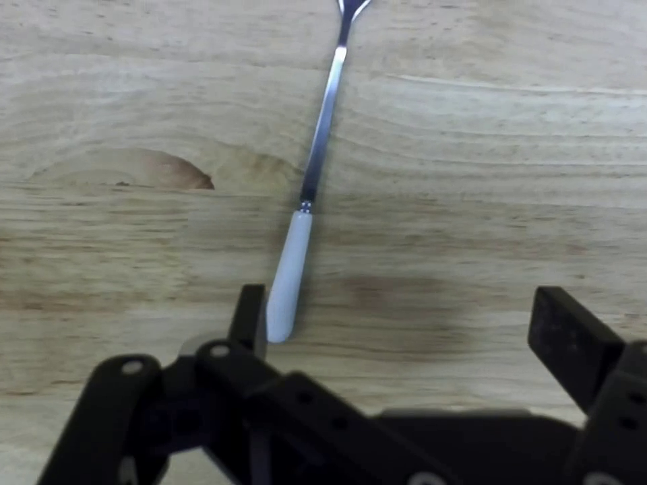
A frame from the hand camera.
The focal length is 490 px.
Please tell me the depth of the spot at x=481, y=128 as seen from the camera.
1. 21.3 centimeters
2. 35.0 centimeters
1
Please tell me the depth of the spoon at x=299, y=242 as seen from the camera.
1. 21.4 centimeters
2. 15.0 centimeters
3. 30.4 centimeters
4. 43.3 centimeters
1
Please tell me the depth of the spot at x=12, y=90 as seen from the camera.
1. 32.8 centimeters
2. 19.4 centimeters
2
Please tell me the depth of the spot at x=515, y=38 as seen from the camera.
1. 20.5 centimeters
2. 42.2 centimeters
1
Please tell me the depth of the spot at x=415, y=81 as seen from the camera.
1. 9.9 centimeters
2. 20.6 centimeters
2
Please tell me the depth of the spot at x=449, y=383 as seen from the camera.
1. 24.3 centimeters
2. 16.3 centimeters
1
